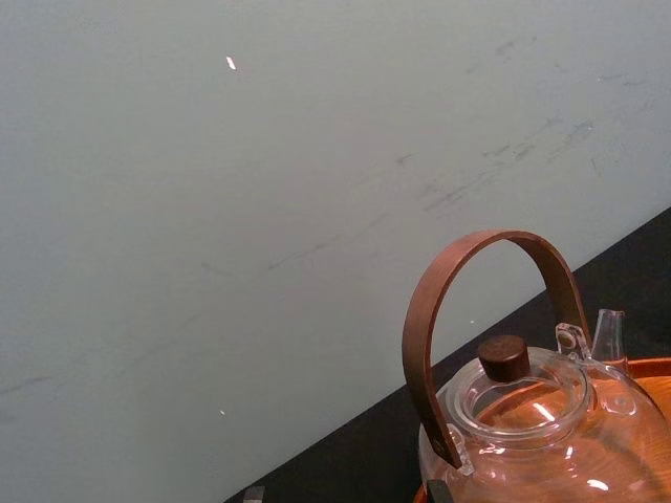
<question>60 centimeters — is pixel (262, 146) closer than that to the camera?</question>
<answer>yes</answer>
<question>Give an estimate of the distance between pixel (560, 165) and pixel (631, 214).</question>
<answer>About 12.6 centimeters, straight-line.</answer>
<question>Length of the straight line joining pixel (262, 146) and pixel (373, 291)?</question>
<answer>Close to 17.9 centimeters.</answer>
